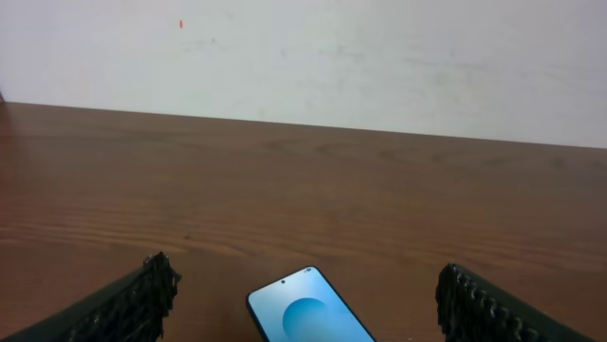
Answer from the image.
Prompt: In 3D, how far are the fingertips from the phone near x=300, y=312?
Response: I estimate 18.3 cm.

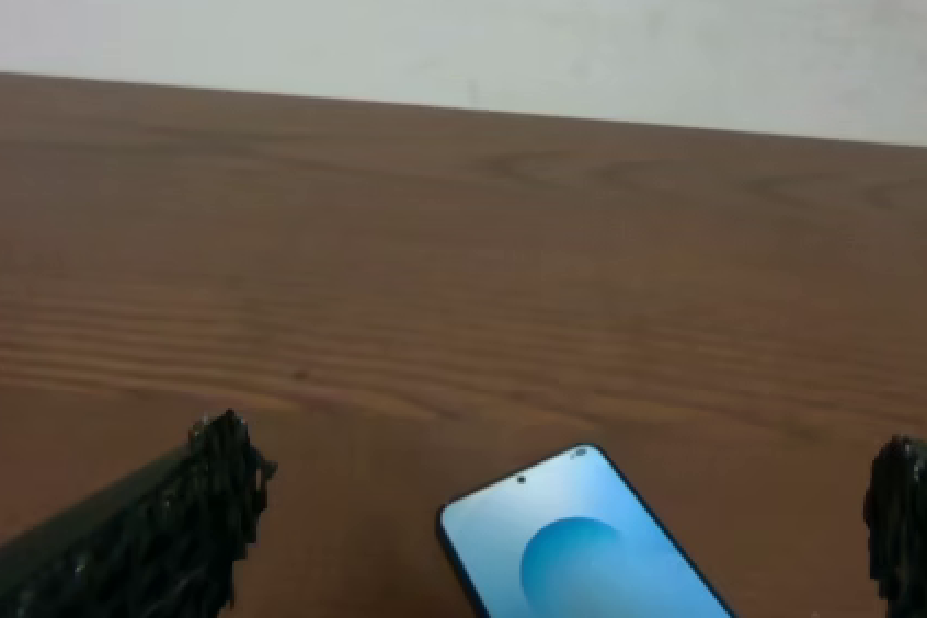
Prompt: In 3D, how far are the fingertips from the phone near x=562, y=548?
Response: I estimate 18.2 cm.

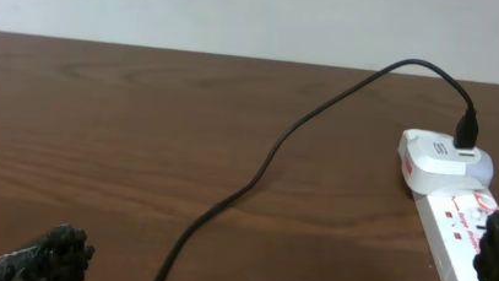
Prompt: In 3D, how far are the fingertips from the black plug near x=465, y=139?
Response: I estimate 29.1 cm.

